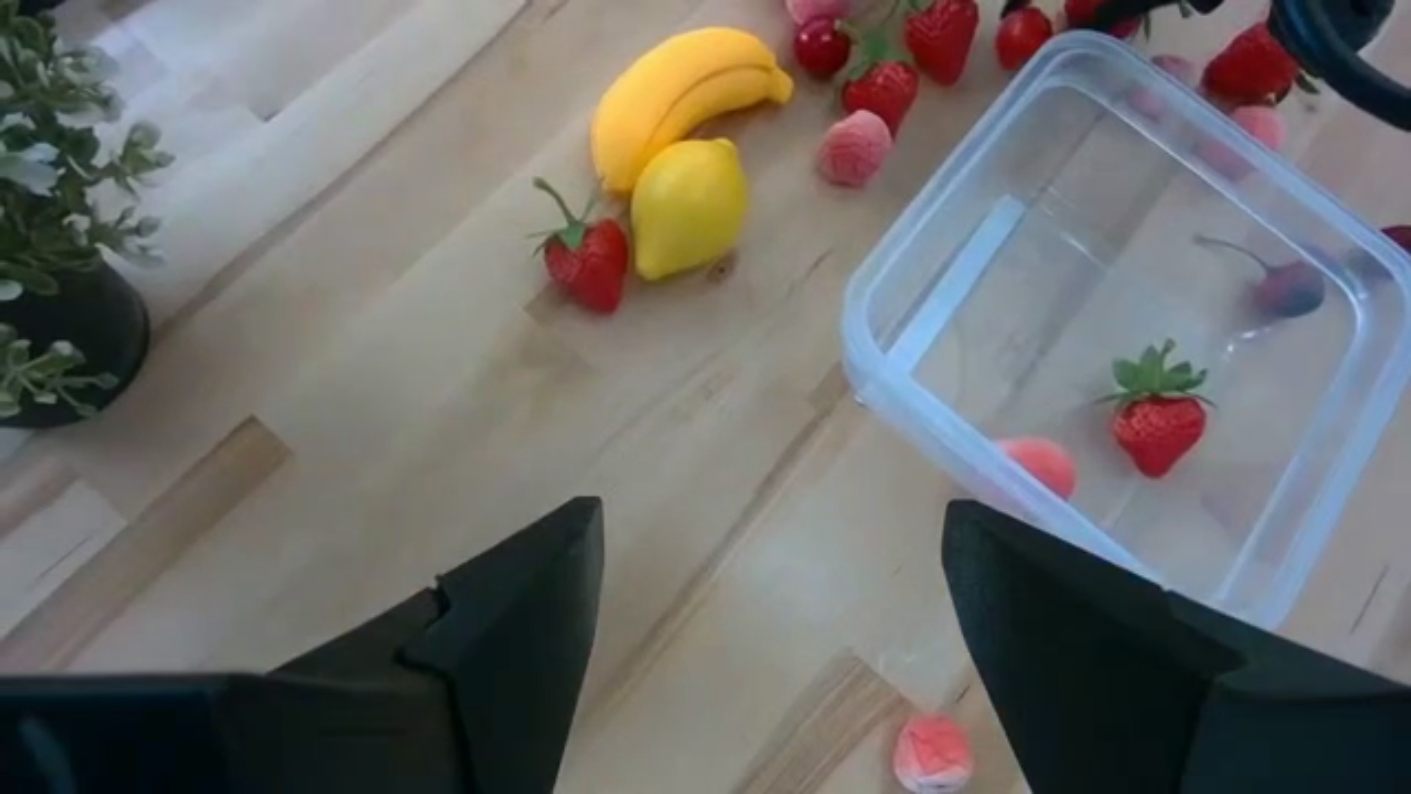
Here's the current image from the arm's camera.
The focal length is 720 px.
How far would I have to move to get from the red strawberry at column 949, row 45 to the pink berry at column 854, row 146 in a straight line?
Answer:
7.5 cm
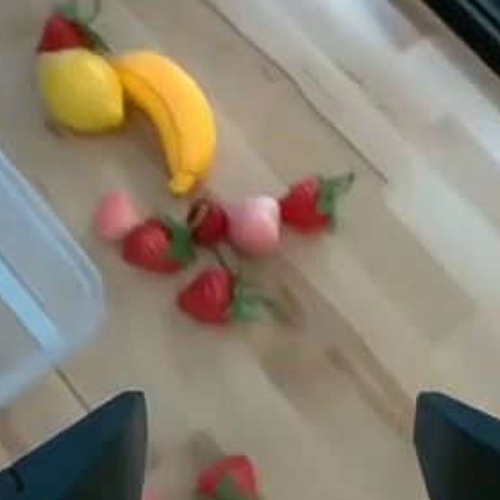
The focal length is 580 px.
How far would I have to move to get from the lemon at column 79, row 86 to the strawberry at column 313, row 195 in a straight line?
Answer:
14.6 cm
